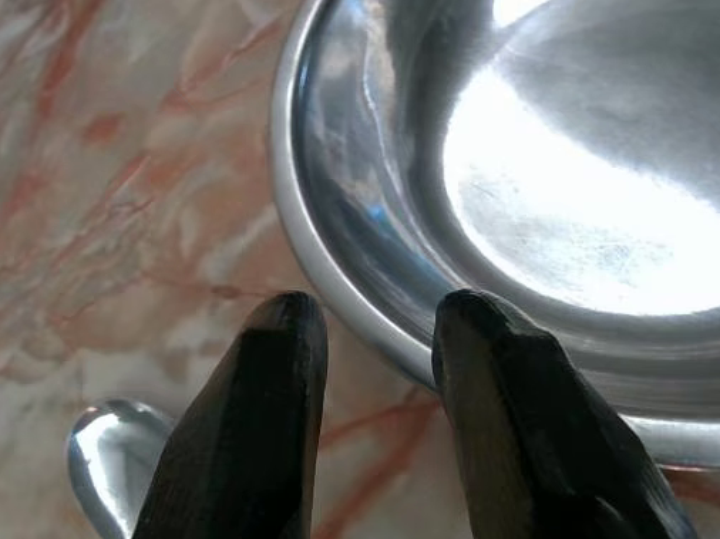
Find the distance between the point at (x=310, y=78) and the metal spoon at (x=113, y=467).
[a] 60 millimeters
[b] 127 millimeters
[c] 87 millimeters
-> [b] 127 millimeters
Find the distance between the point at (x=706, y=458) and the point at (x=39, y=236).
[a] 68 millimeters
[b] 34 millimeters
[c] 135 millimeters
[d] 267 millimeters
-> [d] 267 millimeters
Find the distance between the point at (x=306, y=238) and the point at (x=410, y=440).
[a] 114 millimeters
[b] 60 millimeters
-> [b] 60 millimeters
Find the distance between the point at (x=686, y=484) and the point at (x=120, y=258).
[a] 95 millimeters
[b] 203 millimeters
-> [b] 203 millimeters
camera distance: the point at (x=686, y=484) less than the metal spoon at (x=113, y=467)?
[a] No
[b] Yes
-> [b] Yes
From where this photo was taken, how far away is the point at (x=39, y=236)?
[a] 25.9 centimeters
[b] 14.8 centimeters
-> [a] 25.9 centimeters
